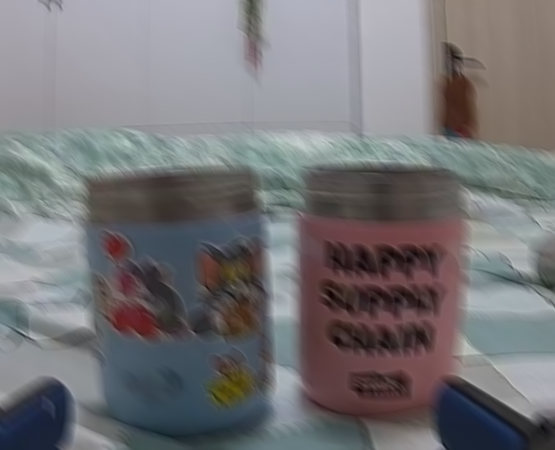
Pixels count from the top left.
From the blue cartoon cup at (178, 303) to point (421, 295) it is 0.102 meters.
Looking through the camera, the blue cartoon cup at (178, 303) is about 0.220 meters away.
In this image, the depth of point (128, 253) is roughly 0.220 meters.
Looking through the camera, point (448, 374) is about 0.257 meters away.
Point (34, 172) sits 1.183 meters from the camera.
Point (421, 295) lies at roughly 0.239 meters from the camera.
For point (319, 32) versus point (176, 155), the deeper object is point (319, 32).
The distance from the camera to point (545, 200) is 1.094 meters.
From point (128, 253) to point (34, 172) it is 1.082 meters.
